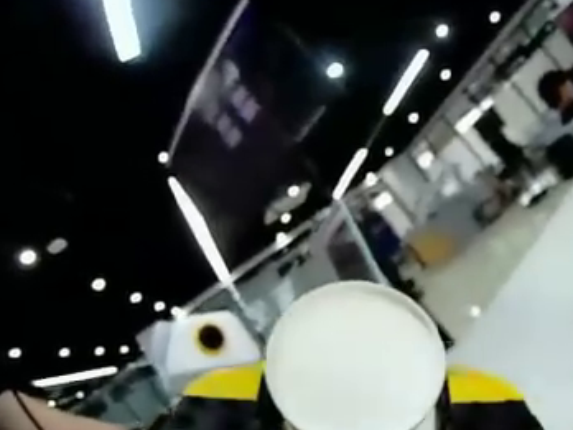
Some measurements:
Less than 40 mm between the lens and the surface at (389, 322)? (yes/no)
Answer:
no
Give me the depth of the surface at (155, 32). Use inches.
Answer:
86.2
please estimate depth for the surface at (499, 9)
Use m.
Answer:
3.916
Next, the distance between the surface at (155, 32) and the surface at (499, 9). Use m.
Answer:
4.839
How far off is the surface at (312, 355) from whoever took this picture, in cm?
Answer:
9.5
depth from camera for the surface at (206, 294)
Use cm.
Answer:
639.5
